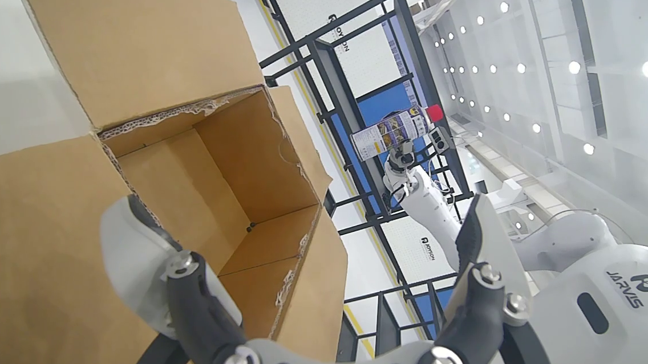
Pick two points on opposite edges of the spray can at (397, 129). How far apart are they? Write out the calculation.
Real size ≈ 6.3 cm
Endpoints: (391, 114), (403, 142)
Size in pixels = √((403 - 391)² + (142 - 114)²) = 30 px
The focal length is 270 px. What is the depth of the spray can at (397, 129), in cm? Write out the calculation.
Depth = focal length · real size / size in pixels = 270 · 6.3 / 30 = 56.7 cm
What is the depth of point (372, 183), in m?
1.14
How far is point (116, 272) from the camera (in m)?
0.08
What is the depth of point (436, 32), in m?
5.80
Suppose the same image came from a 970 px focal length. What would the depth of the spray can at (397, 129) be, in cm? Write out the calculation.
Depth = focal length · real size / size in pixels = 970 · 6.3 / 30 = 203.7 cm
